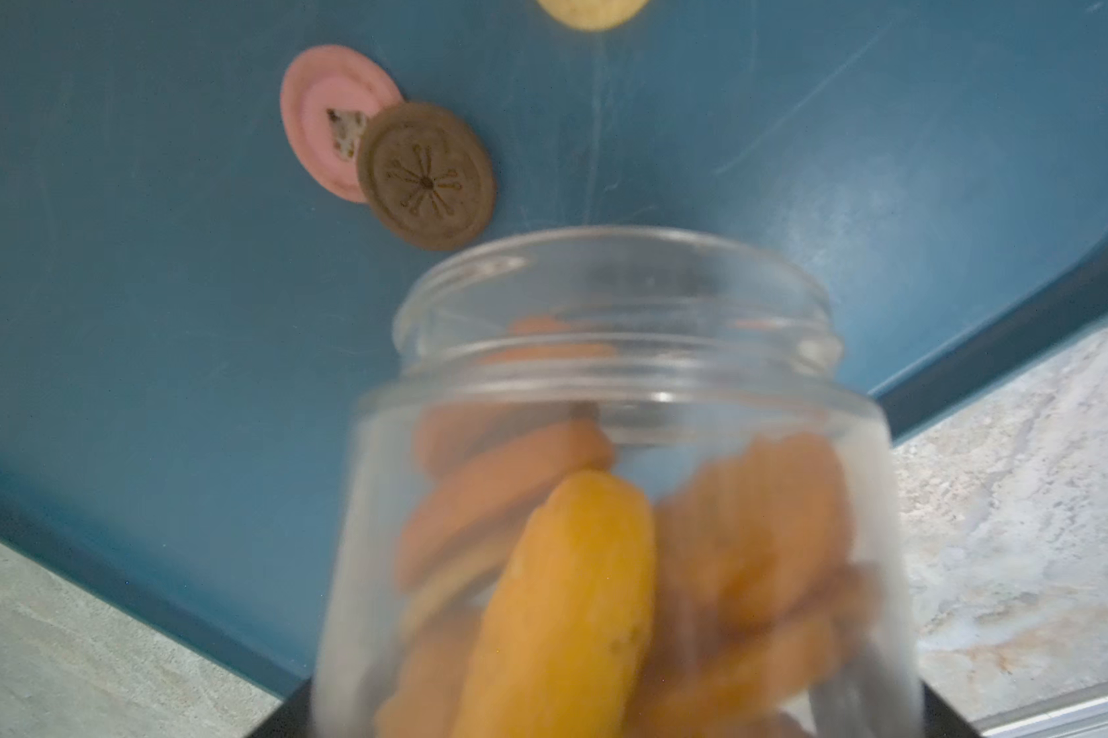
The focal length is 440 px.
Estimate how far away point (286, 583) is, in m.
0.185
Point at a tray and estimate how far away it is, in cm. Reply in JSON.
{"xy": [975, 124], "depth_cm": 9.4}
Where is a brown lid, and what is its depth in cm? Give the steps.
Location: (423, 166)
Edge pixels: (370, 204), (483, 148)
Span in pixels = √((483 - 370)² + (204 - 148)²) = 126 px
Real span ≈ 3.1 cm
Distance = focal length × real span / span in pixels = 440 × 3.1 / 126 = 10.8 cm
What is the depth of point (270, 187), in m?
0.110
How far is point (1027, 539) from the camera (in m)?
0.149
